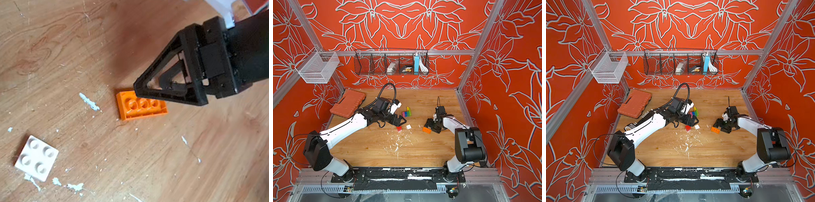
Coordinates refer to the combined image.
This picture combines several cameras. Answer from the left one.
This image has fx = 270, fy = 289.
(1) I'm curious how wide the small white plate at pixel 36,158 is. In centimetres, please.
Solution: To grasp the small white plate at pixel 36,158, the gripper must open about 3.2 cm.
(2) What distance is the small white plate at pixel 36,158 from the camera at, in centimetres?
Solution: Relative to the camera, the small white plate at pixel 36,158 sits at a depth of 26.0 cm.
